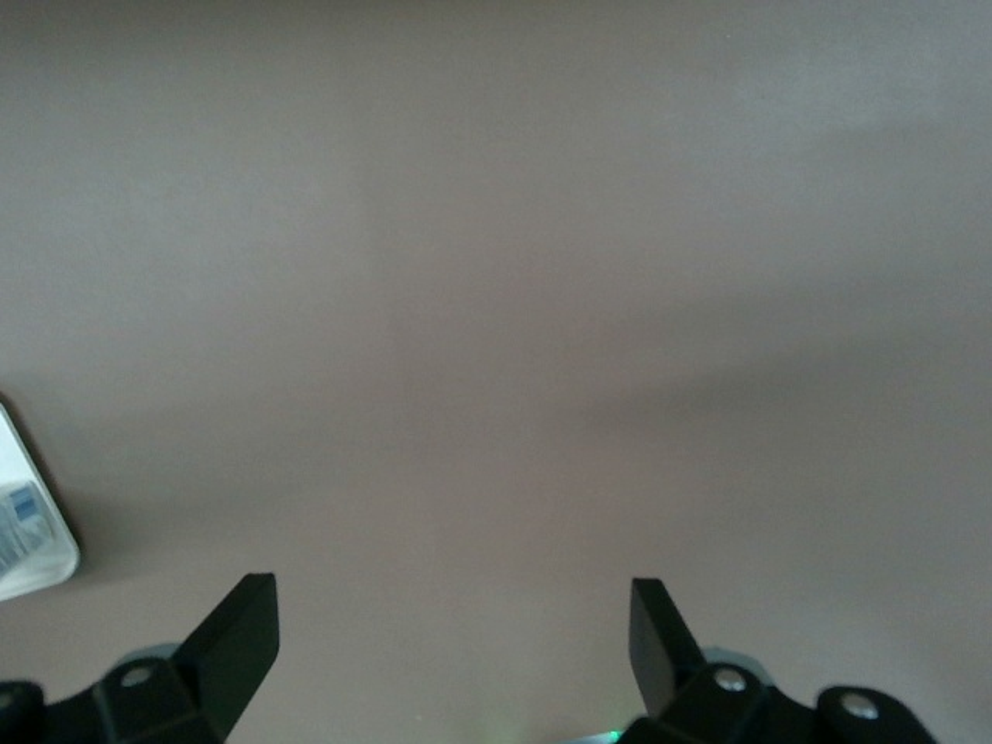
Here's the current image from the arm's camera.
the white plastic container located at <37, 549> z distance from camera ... 59.5 centimetres.
